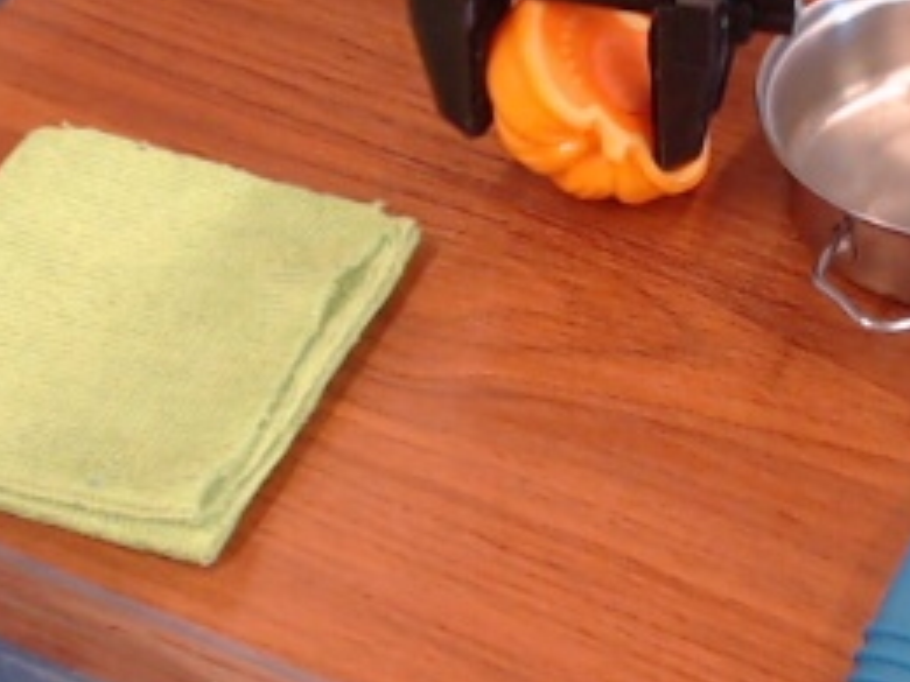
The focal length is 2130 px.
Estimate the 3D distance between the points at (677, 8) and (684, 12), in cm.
0.2
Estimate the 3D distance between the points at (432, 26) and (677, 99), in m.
0.058
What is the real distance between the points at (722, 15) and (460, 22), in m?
0.062
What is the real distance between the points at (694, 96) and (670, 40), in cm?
1.6
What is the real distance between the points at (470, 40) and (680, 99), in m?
0.052
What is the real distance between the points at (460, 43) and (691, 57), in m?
0.055
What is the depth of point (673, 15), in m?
0.465
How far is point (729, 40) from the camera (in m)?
0.476
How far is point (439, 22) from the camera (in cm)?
48.2
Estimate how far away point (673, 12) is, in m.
0.465
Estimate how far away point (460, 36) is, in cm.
48.4
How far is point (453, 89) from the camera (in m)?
0.496
